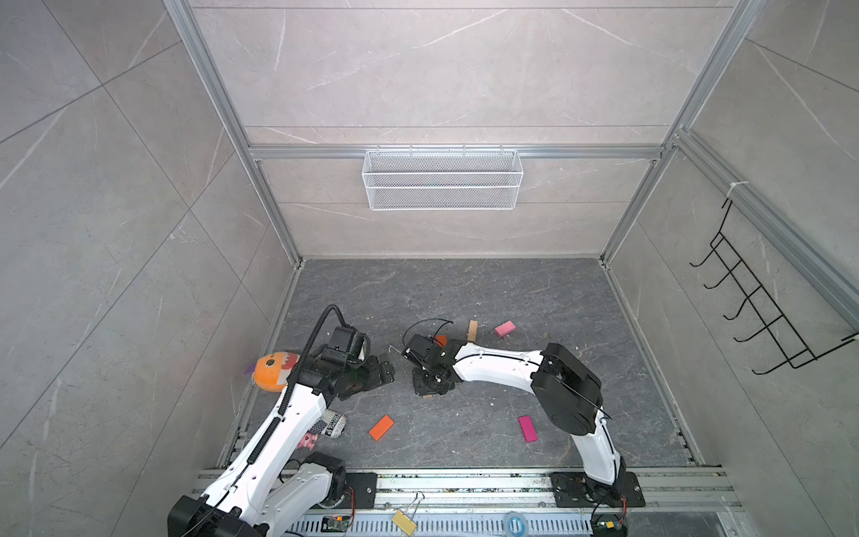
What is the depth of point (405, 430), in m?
0.84
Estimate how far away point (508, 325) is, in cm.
103.4
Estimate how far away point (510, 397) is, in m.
0.90
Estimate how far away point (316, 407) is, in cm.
51.3
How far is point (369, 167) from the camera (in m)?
0.94
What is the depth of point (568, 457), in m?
0.80
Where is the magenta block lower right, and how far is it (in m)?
(530, 435), 0.830 m
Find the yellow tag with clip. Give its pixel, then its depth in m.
(399, 516), 0.713 m
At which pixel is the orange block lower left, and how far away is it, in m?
(383, 426), 0.839 m
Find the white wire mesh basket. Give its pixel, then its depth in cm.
(406, 184), 102.2 cm
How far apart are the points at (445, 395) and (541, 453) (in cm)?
27.6
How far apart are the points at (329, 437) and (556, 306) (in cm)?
79.0
